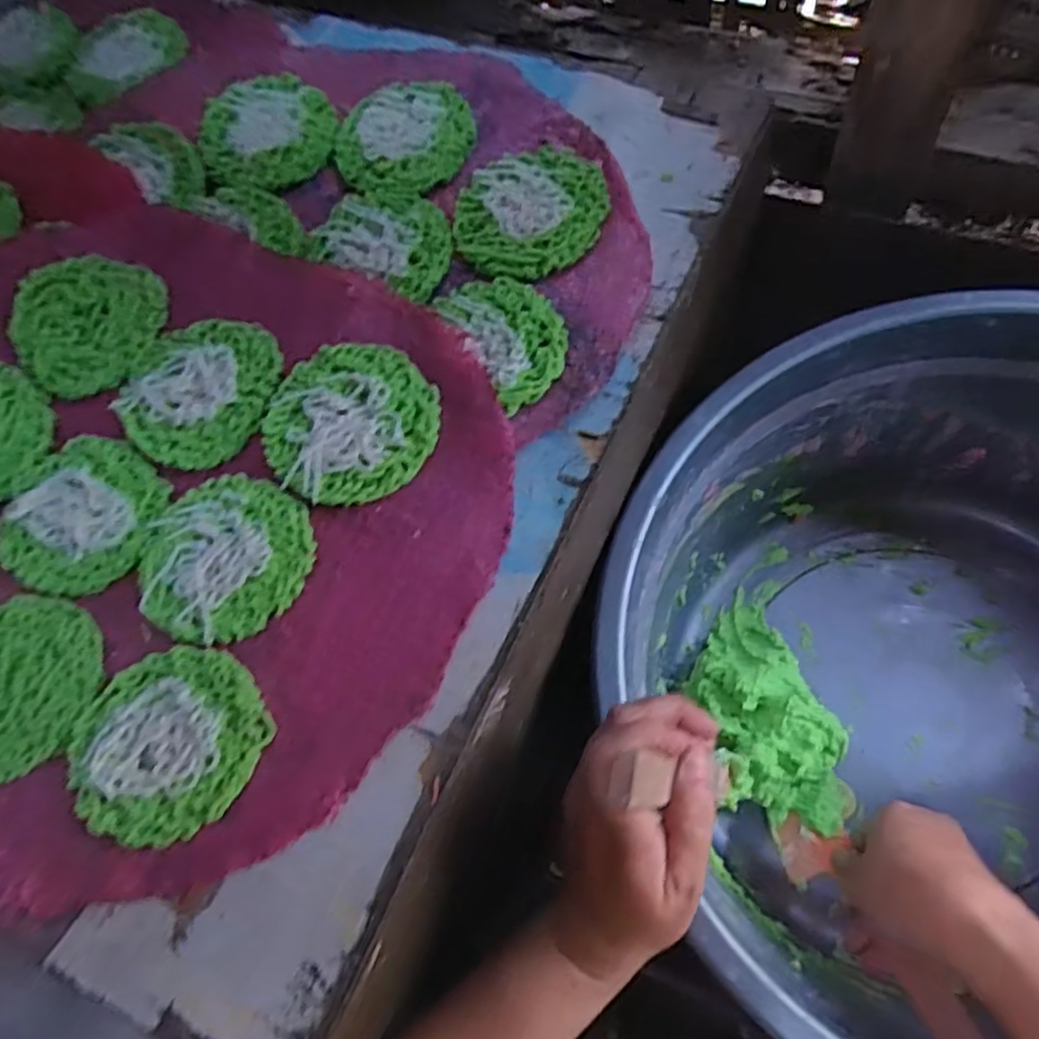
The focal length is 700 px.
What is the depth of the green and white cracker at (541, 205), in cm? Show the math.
Edges: (454, 214), (609, 214)
Physical span ~ 8.1 cm
Apparent span = 609 - 454 = 155 px
Distance = focal length * physical span / apparent span = 700 * 8.1 / 155 = 36.6 cm
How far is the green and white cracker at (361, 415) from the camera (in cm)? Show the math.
Edges: (261, 424), (441, 424)
Physical span ~ 8.4 cm
Apparent span = 441 - 261 = 180 px
Distance = focal length * physical span / apparent span = 700 * 8.4 / 180 = 32.7 cm
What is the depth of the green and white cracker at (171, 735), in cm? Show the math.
Edges: (70, 739), (273, 739)
Physical span ~ 8.4 cm
Apparent span = 273 - 70 = 203 px
Distance = focal length * physical span / apparent span = 700 * 8.4 / 203 = 29.0 cm
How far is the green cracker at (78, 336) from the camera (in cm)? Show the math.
Edges: (8, 323), (166, 323)
Physical span ~ 8.1 cm
Apparent span = 166 - 8 = 158 px
Distance = focal length * physical span / apparent span = 700 * 8.1 / 158 = 35.9 cm
